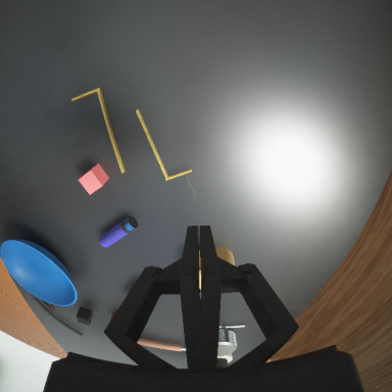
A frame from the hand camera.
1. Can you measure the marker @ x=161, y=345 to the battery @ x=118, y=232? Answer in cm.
30.6 centimeters.
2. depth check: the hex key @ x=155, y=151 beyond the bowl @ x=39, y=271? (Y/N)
N.
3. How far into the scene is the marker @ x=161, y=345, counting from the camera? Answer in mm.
353 millimeters.
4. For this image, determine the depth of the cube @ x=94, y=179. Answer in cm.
17.2 centimeters.
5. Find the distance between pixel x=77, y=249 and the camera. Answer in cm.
23.6 centimeters.
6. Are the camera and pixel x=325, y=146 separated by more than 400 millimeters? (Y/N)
N.
